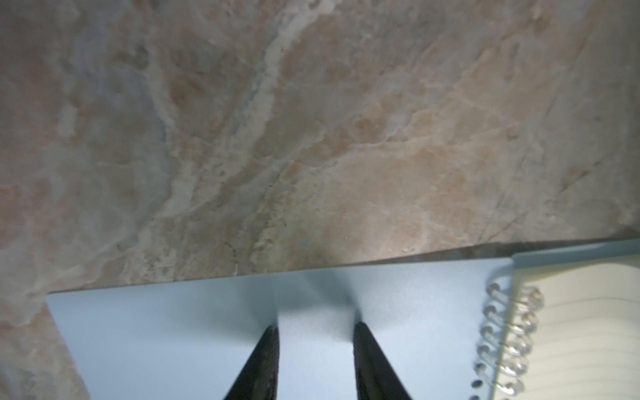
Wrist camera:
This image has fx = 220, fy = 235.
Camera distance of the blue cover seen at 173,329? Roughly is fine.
9 cm

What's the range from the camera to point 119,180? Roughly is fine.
8 cm

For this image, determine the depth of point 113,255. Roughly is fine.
9 cm

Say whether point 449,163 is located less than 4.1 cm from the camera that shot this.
No

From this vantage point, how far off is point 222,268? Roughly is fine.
9 cm

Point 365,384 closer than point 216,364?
Yes

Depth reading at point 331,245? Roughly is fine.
9 cm

